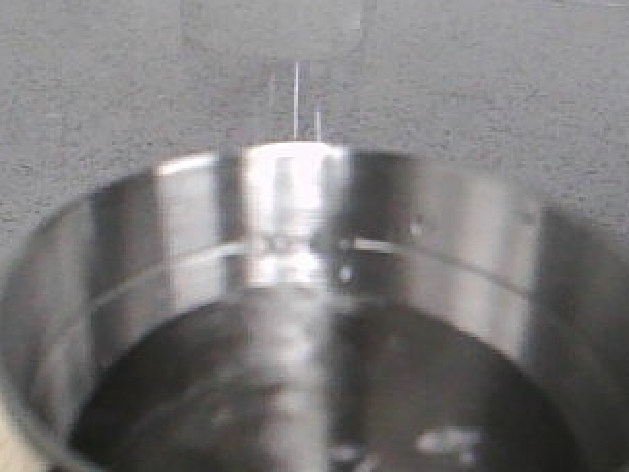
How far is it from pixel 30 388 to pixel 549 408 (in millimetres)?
63

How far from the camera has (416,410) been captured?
14.0cm

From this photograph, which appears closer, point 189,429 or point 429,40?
point 189,429

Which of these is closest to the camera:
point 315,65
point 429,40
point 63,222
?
point 63,222

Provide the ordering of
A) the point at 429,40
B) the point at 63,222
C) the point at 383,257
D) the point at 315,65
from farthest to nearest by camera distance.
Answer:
the point at 429,40, the point at 315,65, the point at 383,257, the point at 63,222

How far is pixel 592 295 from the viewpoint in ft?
0.420

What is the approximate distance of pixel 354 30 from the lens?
671mm

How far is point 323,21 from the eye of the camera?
2.228 ft

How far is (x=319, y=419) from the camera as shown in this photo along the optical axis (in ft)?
0.464

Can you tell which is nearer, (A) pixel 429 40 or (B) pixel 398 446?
(B) pixel 398 446

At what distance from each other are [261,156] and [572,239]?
0.043 m

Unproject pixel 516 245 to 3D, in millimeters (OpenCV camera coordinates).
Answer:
(27, 1, 137)

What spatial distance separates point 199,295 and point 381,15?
0.580 meters

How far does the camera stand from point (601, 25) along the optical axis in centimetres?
69.9

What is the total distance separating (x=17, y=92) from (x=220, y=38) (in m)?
0.141

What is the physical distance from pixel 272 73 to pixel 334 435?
0.478 metres

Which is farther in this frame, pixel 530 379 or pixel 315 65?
pixel 315 65

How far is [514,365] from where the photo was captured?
0.454ft

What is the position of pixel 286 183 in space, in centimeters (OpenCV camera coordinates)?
(-0.4, -0.7, 14.3)

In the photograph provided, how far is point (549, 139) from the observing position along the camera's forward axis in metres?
0.548

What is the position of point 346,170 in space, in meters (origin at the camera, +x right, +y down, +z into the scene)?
(0.005, -0.009, 0.144)

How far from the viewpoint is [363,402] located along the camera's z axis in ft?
0.465
